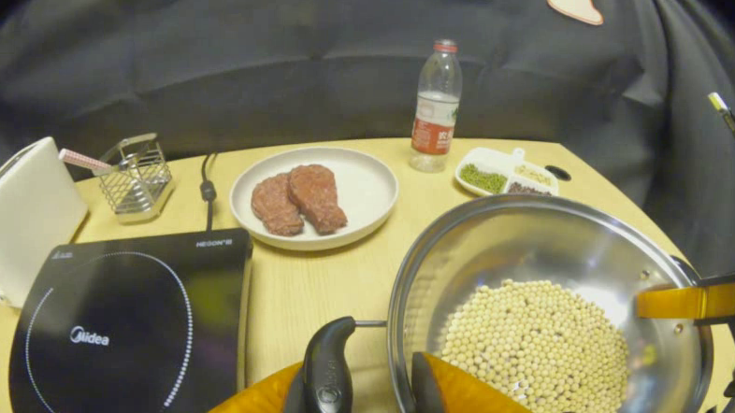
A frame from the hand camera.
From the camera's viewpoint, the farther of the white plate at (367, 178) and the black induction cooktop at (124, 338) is the white plate.
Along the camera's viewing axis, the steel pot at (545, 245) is 0.245 m out.
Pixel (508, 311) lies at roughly 0.221 m from the camera.
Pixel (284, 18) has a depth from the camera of 0.392 m.
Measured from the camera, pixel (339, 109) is 0.528 m away.
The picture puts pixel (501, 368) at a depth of 0.177 m.
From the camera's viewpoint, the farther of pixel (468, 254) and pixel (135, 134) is pixel (135, 134).
